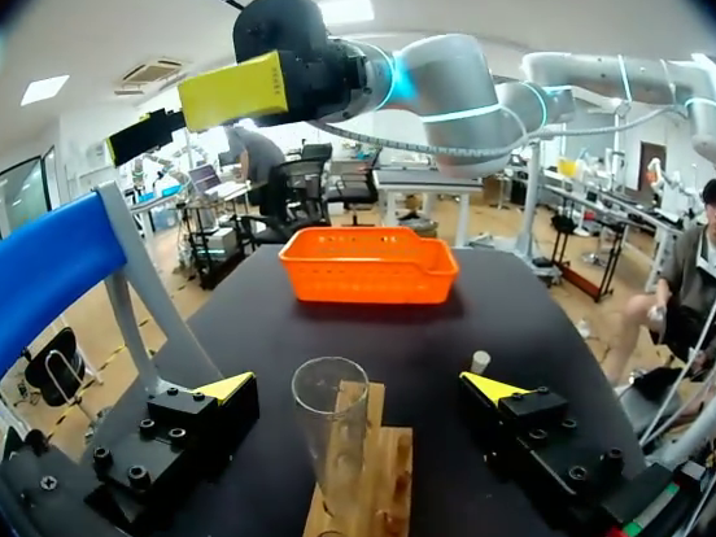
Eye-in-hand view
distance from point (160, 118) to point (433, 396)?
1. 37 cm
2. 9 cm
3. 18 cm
1. 37 cm
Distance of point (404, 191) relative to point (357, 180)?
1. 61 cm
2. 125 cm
2. 125 cm
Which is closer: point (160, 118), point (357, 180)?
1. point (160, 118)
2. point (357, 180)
1. point (160, 118)
